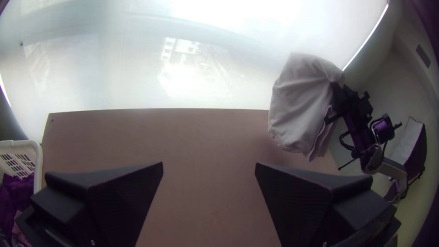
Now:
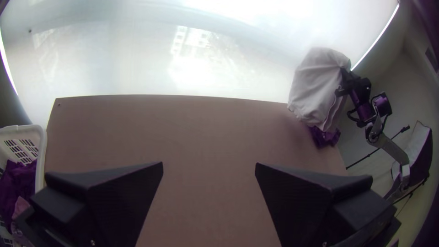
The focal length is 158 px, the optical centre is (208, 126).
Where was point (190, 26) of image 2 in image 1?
[179, 38]
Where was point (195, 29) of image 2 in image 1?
[184, 40]
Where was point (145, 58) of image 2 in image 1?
[135, 71]
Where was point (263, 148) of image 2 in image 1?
[255, 155]
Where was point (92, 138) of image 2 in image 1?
[87, 154]
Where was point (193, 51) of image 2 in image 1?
[182, 62]
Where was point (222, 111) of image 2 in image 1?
[213, 122]
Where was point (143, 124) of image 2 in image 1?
[136, 138]
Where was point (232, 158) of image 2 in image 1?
[225, 167]
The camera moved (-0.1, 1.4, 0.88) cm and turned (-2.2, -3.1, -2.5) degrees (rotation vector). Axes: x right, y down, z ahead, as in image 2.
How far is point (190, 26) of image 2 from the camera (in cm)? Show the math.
Same point in image 1: (179, 38)
Lens distortion: too large to triangulate
Depth by eye ≈ 42.4 cm
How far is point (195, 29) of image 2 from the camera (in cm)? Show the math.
Same point in image 1: (184, 40)
Lens distortion: too large to triangulate
Depth by eye ≈ 43.7 cm
